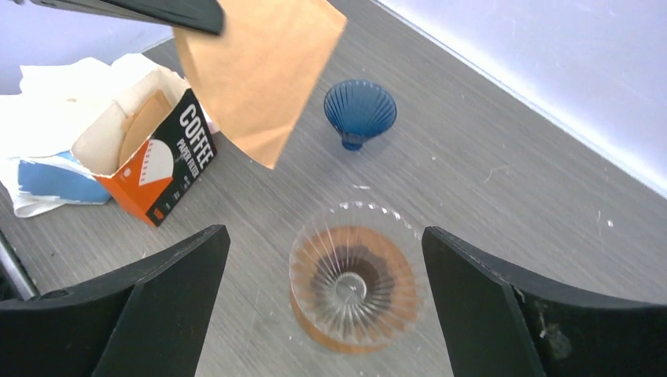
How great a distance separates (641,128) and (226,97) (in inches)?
23.94

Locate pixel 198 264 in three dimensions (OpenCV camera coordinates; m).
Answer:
(-0.046, 0.025, 0.119)

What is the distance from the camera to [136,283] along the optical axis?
0.273 ft

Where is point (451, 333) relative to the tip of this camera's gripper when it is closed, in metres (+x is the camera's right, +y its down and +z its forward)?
(0.045, 0.031, -0.032)

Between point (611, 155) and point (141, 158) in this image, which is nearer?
point (141, 158)

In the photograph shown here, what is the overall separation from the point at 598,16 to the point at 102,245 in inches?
28.16

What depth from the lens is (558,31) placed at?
19.86 inches

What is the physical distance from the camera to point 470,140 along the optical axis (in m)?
0.53

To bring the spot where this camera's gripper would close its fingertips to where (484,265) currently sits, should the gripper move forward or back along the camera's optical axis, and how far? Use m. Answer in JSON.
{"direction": "back", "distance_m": 0.052}

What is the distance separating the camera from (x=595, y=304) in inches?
2.47

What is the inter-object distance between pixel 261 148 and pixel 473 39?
1.781 feet

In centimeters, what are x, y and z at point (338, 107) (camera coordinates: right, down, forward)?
(1.2, -11.6, 46.4)

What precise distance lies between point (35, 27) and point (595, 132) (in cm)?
87.8

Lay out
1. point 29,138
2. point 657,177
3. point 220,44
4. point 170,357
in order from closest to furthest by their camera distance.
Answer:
point 170,357
point 220,44
point 29,138
point 657,177

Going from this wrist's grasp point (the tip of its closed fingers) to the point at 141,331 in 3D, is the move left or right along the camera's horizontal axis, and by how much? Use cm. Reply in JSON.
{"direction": "left", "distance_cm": 4.3}

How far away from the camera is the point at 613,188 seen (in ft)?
1.66

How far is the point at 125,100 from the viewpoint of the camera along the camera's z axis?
359 millimetres

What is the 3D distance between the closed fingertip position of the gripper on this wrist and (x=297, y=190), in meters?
0.32

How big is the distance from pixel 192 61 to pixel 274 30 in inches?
2.03

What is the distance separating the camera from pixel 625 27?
44.9 cm

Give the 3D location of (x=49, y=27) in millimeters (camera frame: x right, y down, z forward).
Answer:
(-422, -250, 509)

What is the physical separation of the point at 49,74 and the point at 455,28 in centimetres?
63.2

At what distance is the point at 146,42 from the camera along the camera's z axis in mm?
625

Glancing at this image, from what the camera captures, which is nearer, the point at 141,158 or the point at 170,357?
the point at 170,357

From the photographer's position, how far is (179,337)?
0.10 m

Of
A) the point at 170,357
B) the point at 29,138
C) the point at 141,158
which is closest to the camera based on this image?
the point at 170,357

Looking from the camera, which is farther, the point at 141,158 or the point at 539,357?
the point at 141,158
